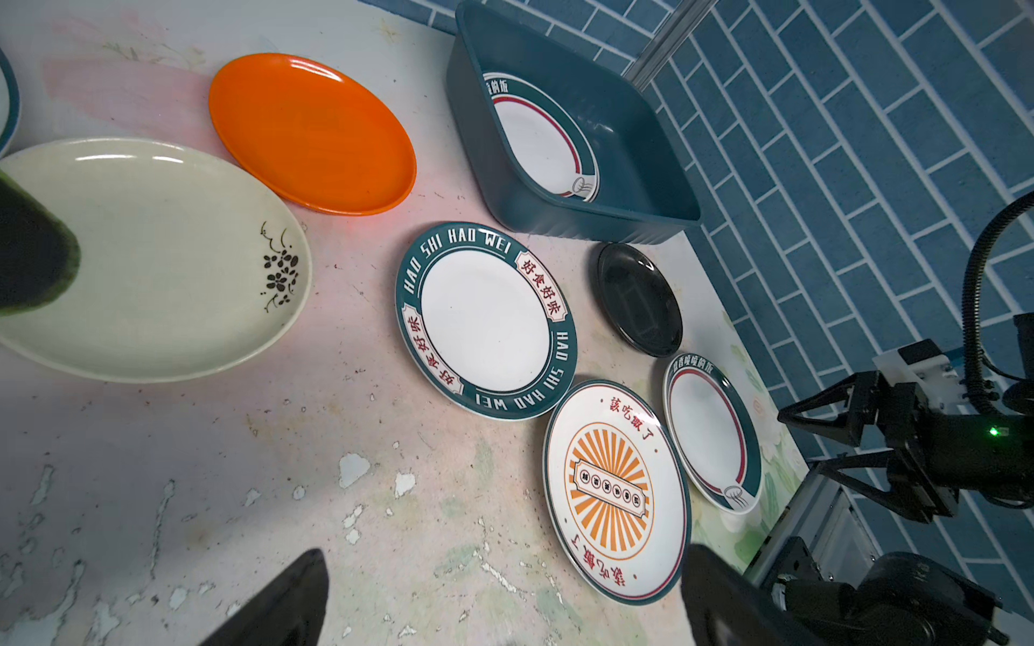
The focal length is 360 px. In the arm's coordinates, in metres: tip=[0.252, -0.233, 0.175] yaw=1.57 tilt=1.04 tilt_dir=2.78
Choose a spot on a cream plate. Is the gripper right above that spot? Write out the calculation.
Cream plate: at (151, 257)
Spot straight below the gripper: (356, 559)
Error right in the picture ≈ -0.147 m
Error up in the picture ≈ 0.153 m
Picture right, in the arm's axes = (cos(yaw), sin(yaw)) = (cos(1.57), sin(1.57)) = (0.001, 1.000)
Picture up, in the arm's axes = (-sin(yaw), cos(yaw)) = (-1.000, 0.001)
Move = error right × picture right + error up × picture up = -0.147 × (0.001, 1.000) + 0.153 × (-1.000, 0.001) = (-0.153, -0.147) m
Target = tip + move = (0.252, -0.233) + (-0.153, -0.147) = (0.099, -0.380) m
Length of the move = √((-0.153)² + (-0.147)²) = 0.212 m
Lined up (within 0.02 m)? 0.212 ≥ 0.02, so no
